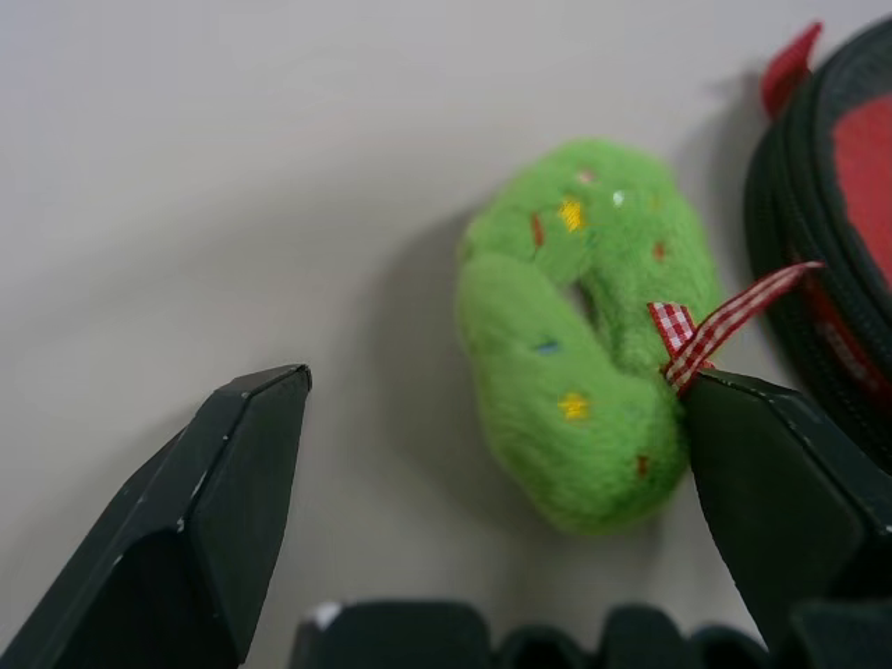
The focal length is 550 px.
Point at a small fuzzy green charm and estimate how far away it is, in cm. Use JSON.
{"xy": [580, 411], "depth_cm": 8.8}
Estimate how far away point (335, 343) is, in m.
0.112
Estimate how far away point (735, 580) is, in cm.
8.1
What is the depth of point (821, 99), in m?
0.138
